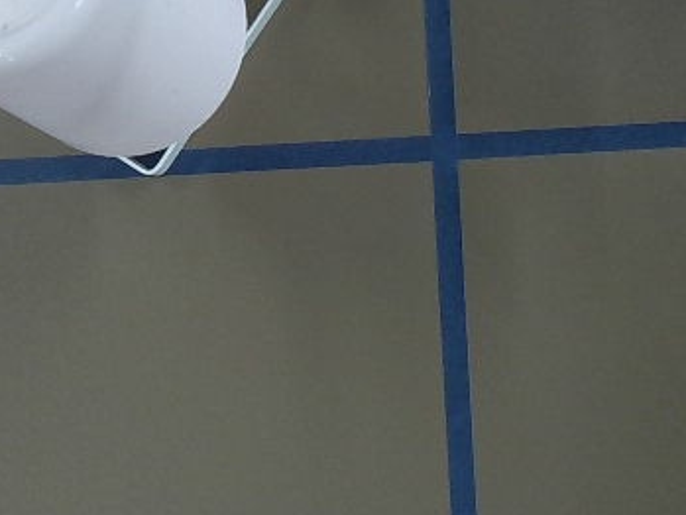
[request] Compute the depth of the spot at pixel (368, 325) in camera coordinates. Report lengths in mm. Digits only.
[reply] 357
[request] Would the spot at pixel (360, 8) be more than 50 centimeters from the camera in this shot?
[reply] Nope
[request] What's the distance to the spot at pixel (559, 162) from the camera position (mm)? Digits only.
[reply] 352
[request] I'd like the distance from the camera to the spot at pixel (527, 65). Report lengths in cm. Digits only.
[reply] 35.1
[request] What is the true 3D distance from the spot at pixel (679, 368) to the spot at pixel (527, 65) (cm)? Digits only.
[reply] 13.1
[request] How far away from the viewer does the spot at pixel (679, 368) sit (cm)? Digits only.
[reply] 35.5
